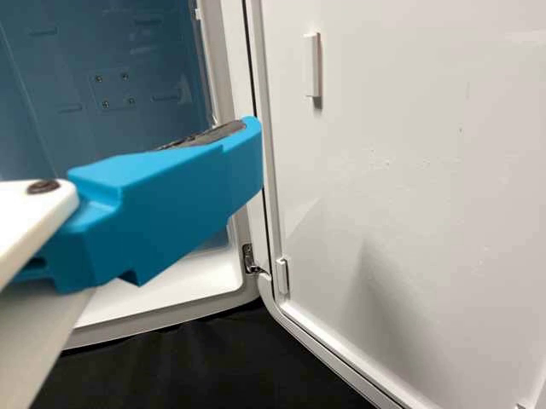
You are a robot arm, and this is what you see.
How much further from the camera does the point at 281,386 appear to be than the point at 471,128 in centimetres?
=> Roughly 15.3 centimeters
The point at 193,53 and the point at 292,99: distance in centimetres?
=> Roughly 27.4 centimeters
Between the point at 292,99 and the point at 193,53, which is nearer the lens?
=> The point at 292,99
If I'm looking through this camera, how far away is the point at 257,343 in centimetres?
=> Roughly 35.3 centimeters
